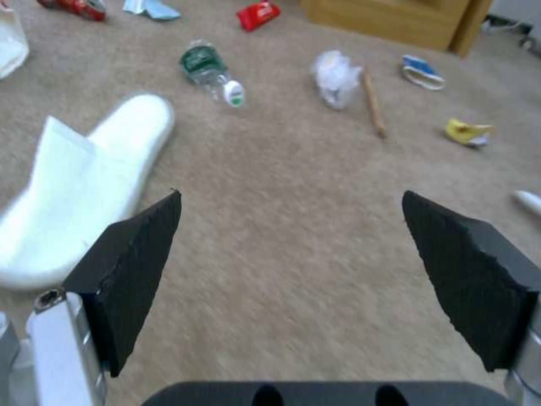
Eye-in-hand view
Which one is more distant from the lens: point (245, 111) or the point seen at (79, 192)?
Of point (245, 111) and the point seen at (79, 192), the one farther from the camera is point (245, 111).
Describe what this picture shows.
A gripper with two dark fingers is held above a beige carpet scattered with small items and bits of packaging.
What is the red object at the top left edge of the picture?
A drink can
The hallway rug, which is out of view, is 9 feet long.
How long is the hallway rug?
9 feet
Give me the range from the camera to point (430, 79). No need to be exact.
The estimated depth of point (430, 79) from the camera is 765 mm.
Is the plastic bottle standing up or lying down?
The plastic bottle is lying on its side.
